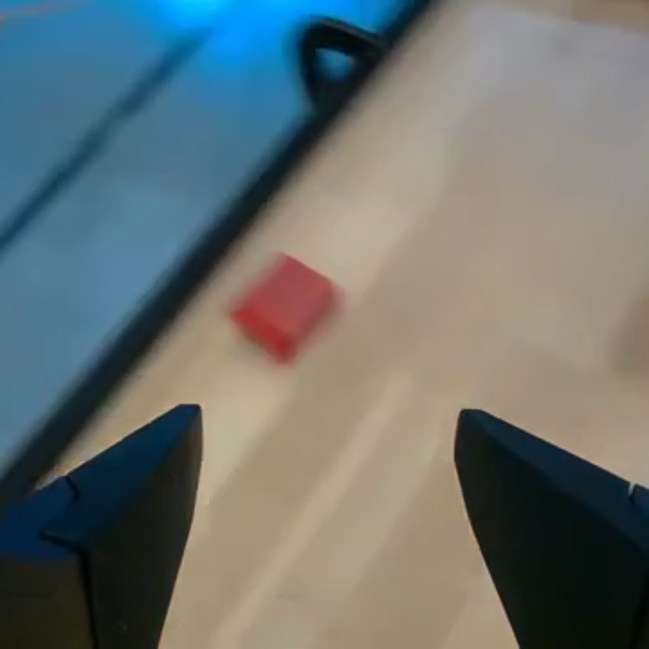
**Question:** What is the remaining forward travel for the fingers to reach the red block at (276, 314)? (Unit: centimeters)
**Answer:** 24.4 centimeters more.

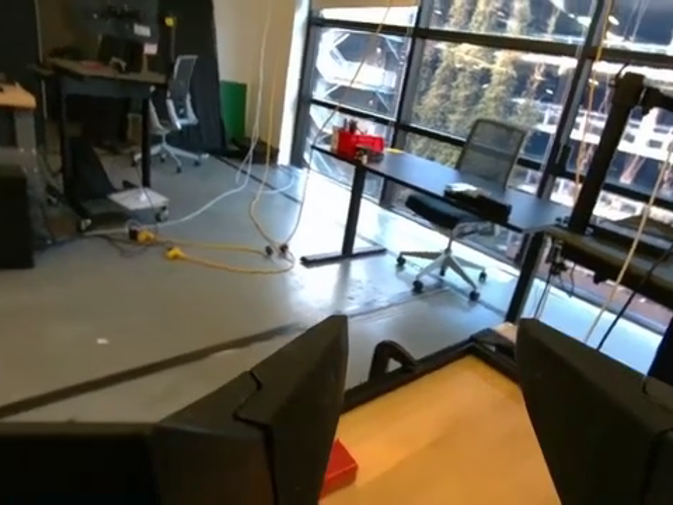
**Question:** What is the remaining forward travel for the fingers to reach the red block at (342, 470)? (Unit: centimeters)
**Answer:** 28.0 centimeters more.

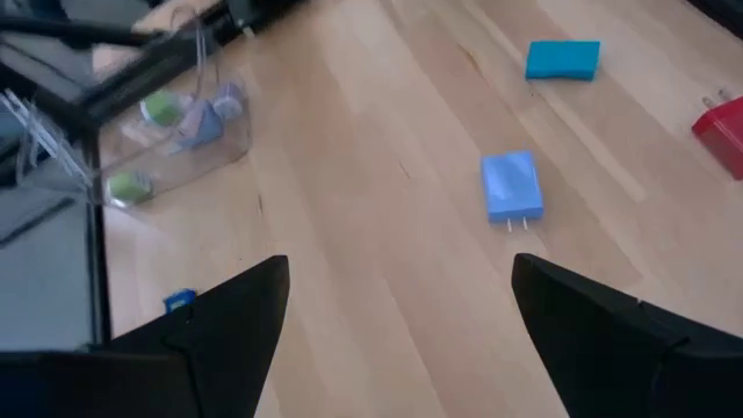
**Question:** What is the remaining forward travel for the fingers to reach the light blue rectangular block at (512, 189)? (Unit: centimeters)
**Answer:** 21.4 centimeters more.

